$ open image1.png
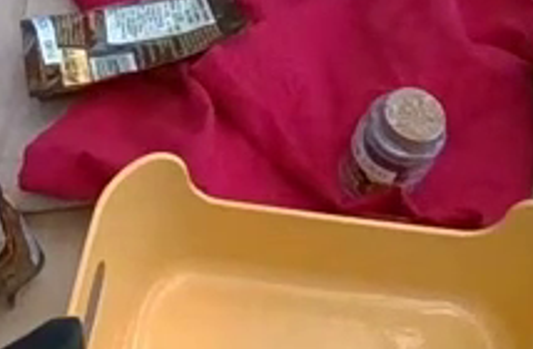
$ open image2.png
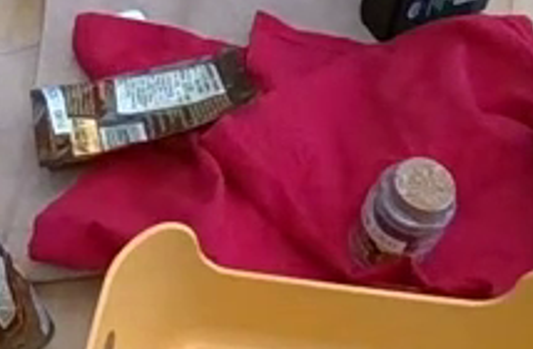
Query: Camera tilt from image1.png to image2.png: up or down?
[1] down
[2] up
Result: [2] up
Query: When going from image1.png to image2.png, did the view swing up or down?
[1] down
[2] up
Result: [2] up
